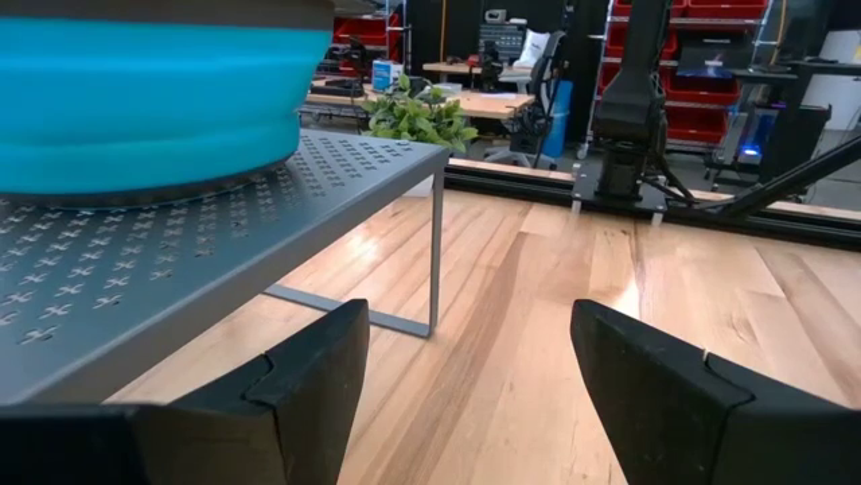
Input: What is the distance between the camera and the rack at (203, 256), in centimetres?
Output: 14.1 cm
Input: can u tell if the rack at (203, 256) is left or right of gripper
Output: left
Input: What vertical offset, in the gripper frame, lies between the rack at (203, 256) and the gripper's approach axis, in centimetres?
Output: up 0.4 cm
